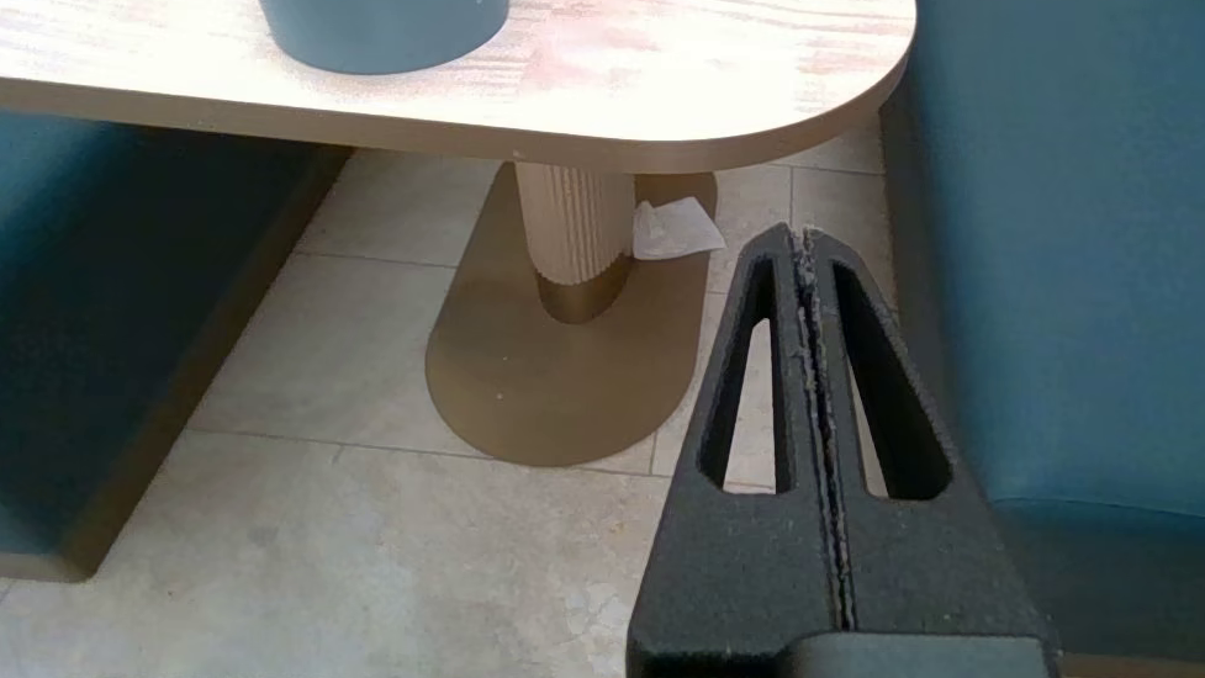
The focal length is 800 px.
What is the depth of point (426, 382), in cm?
109.2
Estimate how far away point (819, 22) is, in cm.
43.3
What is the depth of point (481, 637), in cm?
88.3
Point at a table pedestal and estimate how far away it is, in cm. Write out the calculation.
Location: (553, 390)
Opposite edges: (447, 300), (698, 328)
Size in pixels = sqrt((698 - 447)^2 + (328 - 300)^2) = 253 px
Actual size ≈ 37.6 cm
Distance from the camera = focal length * actual size / size in pixels = 800 * 37.6 / 253 = 118.9 cm
